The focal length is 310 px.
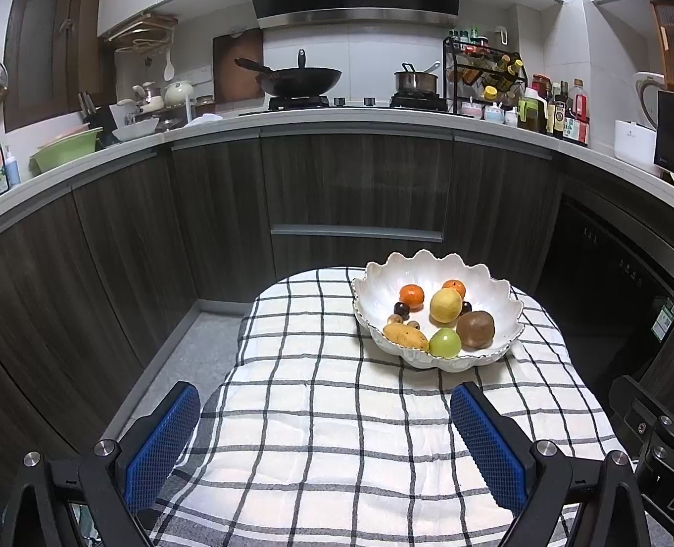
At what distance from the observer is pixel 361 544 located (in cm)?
20.4

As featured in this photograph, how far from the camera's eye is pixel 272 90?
3.248 feet

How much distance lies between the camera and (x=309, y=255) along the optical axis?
3.543 ft

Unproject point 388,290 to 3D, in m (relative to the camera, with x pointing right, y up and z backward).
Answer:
(0.095, -0.031, -0.552)

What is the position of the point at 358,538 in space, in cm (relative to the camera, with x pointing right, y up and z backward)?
(2.4, -25.4, -21.1)

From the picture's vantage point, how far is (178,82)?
1152 millimetres

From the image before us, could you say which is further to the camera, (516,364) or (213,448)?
(516,364)

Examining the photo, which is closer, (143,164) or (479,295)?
(479,295)

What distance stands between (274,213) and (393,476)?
35.24 inches

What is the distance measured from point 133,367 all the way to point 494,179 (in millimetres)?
1334

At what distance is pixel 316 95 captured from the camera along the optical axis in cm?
103.1

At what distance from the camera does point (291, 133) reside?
866 mm

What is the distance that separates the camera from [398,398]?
375 mm

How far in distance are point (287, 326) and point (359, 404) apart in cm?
19.4

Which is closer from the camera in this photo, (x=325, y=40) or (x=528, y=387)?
(x=528, y=387)

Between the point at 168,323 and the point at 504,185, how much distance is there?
1.300m

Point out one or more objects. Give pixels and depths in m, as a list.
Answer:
- yellow lemon (445, 304): 0.465 m
- brown kiwi (476, 329): 0.419 m
- tabletop (329, 456): 0.299 m
- white scalloped ceramic bowl (428, 268): 0.580 m
- elongated yellow mango (406, 336): 0.410 m
- green apple (445, 342): 0.400 m

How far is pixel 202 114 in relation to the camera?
4.039ft
